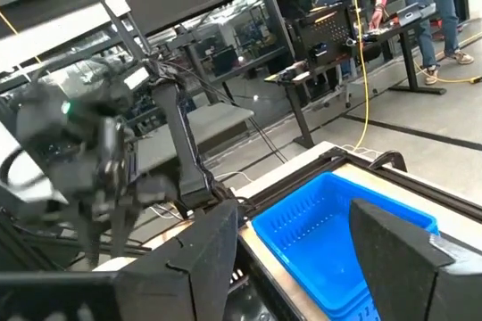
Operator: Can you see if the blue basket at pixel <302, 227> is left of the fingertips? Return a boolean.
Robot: false
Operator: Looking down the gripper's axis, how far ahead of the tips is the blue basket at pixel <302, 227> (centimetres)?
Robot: about 20.5cm
